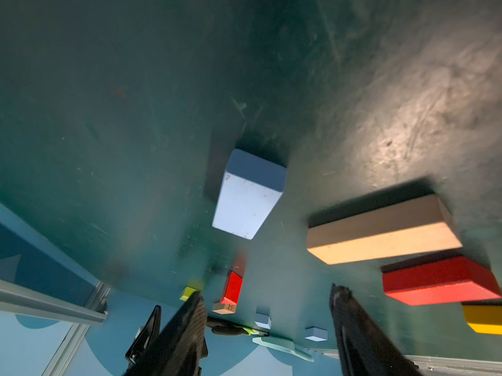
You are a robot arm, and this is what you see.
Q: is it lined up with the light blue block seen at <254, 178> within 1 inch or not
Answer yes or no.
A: No
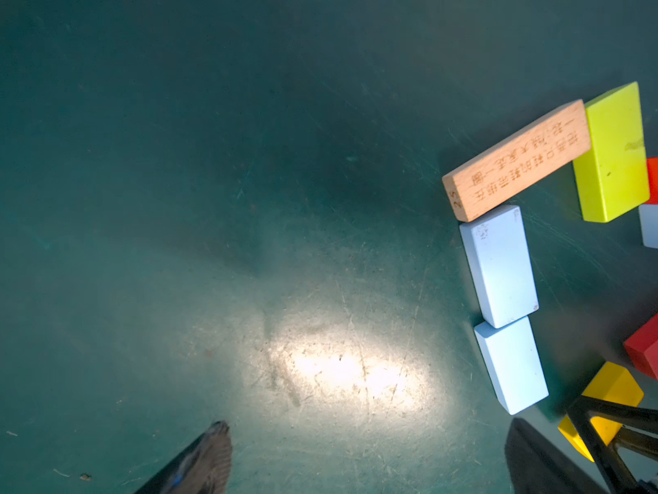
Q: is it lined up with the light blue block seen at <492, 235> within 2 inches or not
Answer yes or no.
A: No
